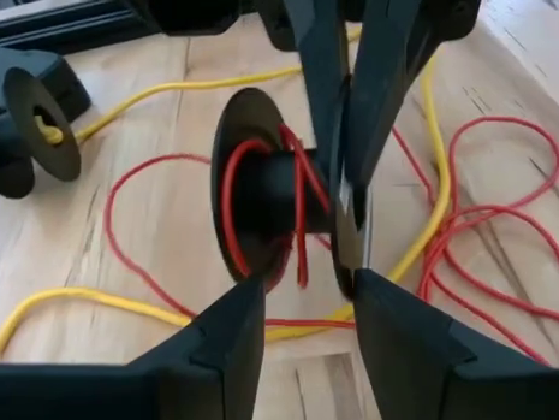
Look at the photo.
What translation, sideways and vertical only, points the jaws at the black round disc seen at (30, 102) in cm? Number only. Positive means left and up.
(+14.9, +4.3)
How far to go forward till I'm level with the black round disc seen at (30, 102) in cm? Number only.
12.8
